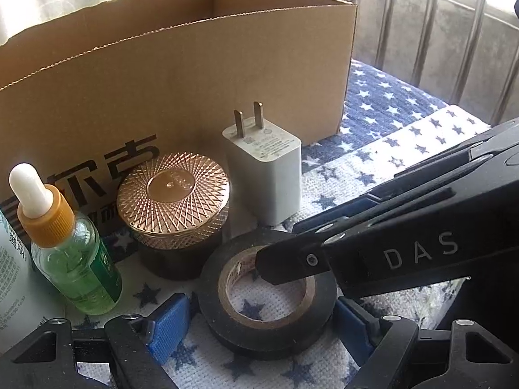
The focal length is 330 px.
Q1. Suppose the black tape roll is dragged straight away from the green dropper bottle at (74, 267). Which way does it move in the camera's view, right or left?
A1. Right

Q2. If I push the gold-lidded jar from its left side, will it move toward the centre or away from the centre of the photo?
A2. Toward the centre

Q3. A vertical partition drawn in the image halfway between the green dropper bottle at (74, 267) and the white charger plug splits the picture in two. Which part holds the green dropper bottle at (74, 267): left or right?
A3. Left

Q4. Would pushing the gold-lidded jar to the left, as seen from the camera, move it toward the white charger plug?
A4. No

